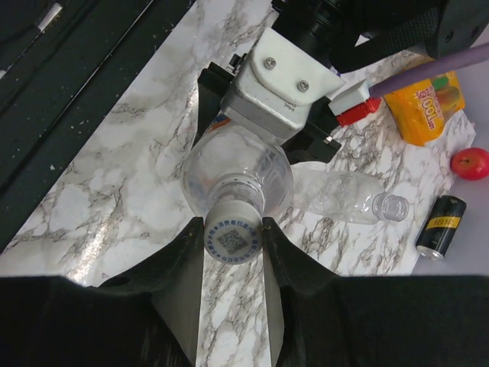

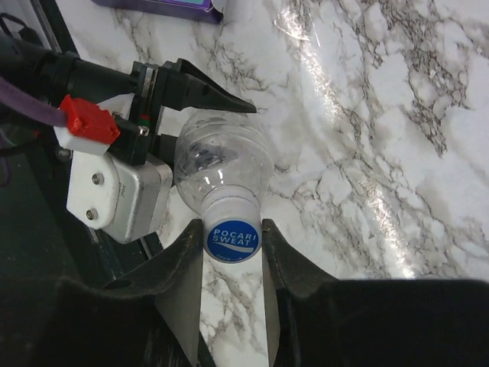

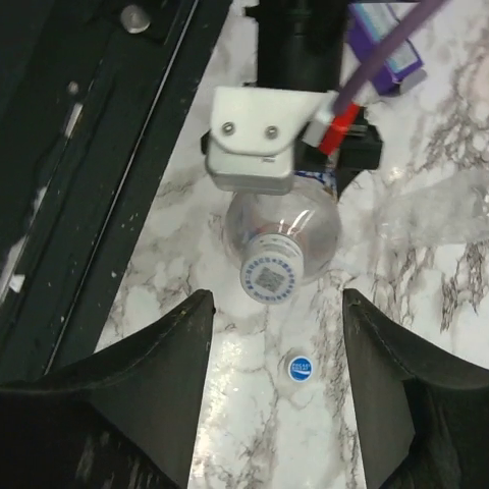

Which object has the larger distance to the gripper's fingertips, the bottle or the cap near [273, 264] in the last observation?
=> the bottle
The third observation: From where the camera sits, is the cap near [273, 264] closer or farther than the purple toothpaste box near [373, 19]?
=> closer
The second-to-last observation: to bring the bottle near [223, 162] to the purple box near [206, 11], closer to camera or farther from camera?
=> farther
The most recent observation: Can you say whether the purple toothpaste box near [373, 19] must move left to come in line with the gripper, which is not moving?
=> yes
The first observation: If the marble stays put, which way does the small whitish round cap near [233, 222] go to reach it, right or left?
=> left
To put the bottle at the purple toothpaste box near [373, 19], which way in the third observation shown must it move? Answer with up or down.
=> up
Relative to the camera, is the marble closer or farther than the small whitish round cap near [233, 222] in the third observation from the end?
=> farther
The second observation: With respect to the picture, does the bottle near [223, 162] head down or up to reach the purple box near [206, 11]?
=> up
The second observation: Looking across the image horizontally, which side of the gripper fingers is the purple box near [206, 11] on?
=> left
